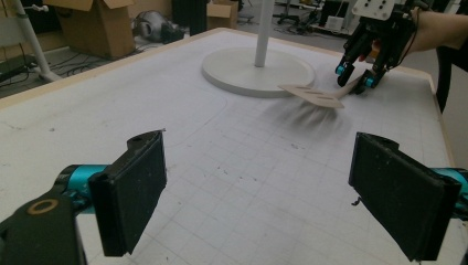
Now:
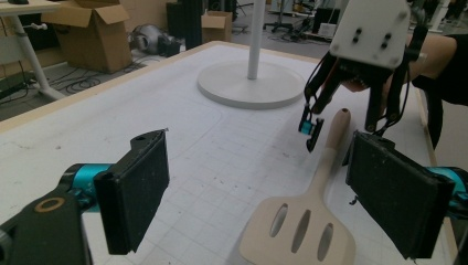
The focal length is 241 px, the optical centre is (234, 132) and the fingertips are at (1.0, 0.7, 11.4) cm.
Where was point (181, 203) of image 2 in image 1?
[182, 194]
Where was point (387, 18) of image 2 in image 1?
out of view
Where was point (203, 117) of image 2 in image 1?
[207, 103]
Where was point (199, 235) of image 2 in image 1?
[200, 229]
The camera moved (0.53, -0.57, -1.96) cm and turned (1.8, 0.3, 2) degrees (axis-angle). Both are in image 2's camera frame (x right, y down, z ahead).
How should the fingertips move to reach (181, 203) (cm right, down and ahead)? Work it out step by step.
Match in image 1: (182, 194)
Lens distortion: small
Without the rotation = (182, 194) rotated by (-1.8, -0.3, -2) degrees = (183, 204)
Parallax in x = 183 - 181 = 2 px, too small to triangulate
Depth by eye ~ 23.4 cm
Right of the camera = (x - centre x) * depth / focal length = (181 - 234) * 23.4 / 241 = -5.1 cm
Down from the camera = (y - centre y) * depth / focal length = (203 - 132) * 23.4 / 241 = 6.9 cm
Offset = (right, down, depth) - fingertips = (-5.1, 6.9, 23.4) - (1.0, 0.7, 11.4) = (-6.1, 6.2, 12.0) cm
If I closed now, would that point be between the fingertips? no
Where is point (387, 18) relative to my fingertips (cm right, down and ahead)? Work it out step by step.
Match in image 1: out of view, so can't triangulate
Depth by eye ~ 18.3 cm
Right of the camera ~ 11.9 cm
Down from the camera ~ -8.8 cm
Offset = (right, down, depth) - fingertips = (11.9, -8.8, 18.3) - (1.0, 0.7, 11.4) = (10.9, -9.5, 6.9) cm
If I closed now, would that point be between the fingertips? no
